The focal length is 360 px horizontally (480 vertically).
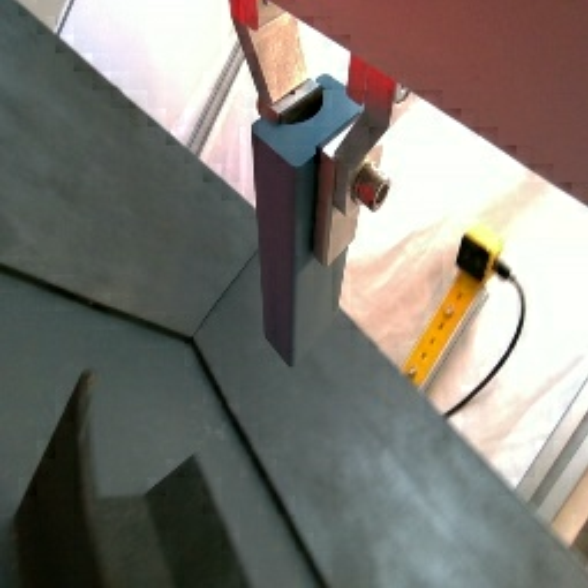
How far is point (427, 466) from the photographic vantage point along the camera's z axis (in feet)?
1.249

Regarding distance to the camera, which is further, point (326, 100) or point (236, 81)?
point (236, 81)

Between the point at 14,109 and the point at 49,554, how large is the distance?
0.331 meters

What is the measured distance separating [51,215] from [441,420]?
45.5 cm

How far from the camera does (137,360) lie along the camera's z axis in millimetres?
381

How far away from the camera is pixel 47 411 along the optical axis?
0.255 m

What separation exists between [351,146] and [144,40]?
988 millimetres

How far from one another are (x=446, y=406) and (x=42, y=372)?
0.485 m

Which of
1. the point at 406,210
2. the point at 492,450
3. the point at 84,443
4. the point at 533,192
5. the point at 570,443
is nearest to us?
the point at 84,443

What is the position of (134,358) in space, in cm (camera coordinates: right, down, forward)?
(-17.0, 5.2, 38.2)

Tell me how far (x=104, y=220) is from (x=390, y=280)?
0.417 m

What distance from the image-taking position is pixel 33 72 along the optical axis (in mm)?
364

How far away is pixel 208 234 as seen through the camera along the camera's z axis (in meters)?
0.535

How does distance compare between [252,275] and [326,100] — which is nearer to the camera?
[326,100]

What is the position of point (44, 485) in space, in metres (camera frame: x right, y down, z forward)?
(-0.129, 0.074, 0.183)

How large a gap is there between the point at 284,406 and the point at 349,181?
33.3cm

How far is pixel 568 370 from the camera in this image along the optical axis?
0.441 metres

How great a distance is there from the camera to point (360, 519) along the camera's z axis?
1.135ft

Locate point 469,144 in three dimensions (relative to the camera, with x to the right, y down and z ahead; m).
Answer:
(0.281, -0.180, 0.579)

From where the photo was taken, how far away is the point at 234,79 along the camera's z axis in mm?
971

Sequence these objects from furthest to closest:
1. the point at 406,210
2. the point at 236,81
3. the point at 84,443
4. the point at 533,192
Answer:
the point at 236,81
the point at 406,210
the point at 533,192
the point at 84,443

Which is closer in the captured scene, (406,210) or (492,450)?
(492,450)

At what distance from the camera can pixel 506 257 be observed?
0.508m
